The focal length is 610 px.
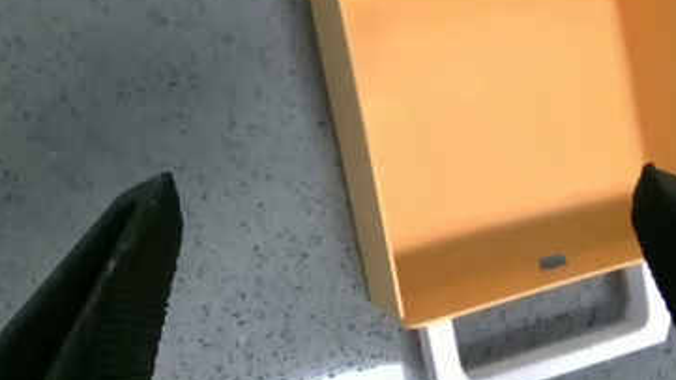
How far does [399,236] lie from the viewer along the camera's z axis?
338 mm

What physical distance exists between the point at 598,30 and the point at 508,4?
61 millimetres

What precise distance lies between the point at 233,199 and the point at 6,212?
109mm

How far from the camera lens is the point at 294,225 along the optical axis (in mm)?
328

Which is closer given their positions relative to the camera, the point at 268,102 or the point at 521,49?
the point at 268,102

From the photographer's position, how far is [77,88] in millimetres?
310

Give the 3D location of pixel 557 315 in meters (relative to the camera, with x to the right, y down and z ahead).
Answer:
(0.133, 0.076, 0.357)

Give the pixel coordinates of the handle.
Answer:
(543, 356)

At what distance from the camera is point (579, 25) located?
14.32 inches

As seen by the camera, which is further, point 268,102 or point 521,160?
point 521,160

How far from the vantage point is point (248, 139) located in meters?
0.326

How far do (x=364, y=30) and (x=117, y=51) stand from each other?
0.130m

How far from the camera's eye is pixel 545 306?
0.356 meters

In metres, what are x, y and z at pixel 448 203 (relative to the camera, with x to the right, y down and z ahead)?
(0.064, 0.008, 0.345)

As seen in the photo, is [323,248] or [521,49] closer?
[323,248]

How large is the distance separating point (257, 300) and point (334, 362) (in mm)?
54

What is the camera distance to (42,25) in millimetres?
309

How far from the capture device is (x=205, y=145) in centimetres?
32.1

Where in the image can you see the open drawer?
[523,88]
